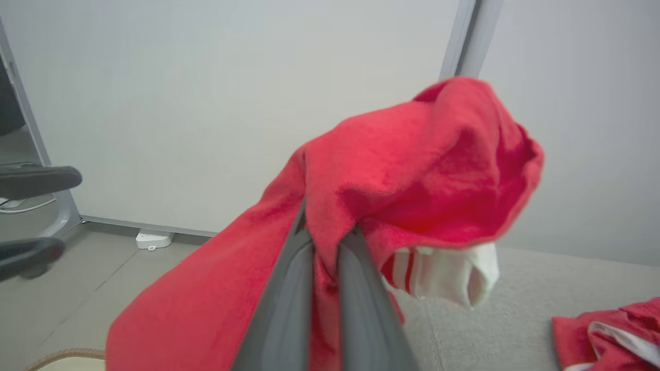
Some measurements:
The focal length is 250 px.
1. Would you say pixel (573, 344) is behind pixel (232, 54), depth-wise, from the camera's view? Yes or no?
no
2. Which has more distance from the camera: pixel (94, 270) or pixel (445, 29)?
pixel (94, 270)
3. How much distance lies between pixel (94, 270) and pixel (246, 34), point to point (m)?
0.733
